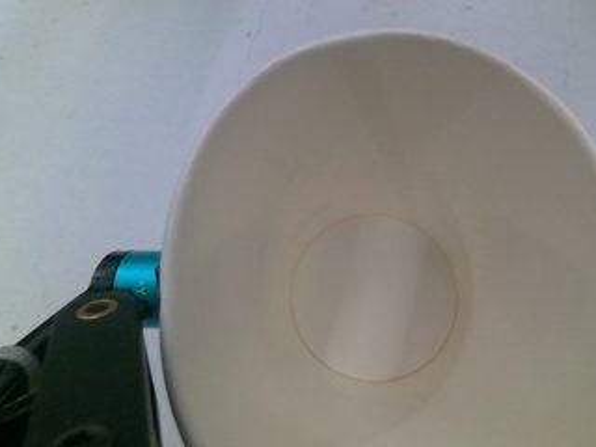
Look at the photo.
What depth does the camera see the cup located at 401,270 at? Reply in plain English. Looks like 11.5 cm.
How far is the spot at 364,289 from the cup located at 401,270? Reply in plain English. Close to 1.2 cm.
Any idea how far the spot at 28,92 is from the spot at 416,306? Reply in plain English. About 23.6 cm.
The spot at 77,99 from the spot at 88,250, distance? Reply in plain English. Around 8.6 cm, point to point.
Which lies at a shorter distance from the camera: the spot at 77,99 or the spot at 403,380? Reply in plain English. The spot at 403,380, I think.
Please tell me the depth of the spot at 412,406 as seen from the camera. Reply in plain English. It's 9.7 cm away.
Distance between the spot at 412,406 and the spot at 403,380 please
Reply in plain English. My estimate is 0.8 cm.
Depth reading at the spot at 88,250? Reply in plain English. The spot at 88,250 sits about 19.6 cm away.
